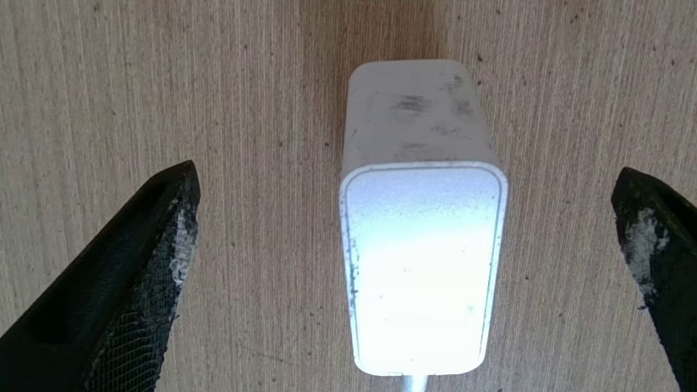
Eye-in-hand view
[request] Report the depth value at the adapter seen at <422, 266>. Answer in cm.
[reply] 8.9cm
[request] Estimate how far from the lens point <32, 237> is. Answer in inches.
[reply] 6.2in
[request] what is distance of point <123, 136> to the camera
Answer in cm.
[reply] 14.9cm
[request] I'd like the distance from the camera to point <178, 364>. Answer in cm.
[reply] 17.0cm
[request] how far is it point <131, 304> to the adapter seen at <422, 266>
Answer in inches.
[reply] 1.7in
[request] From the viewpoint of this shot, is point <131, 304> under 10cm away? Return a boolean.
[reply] True
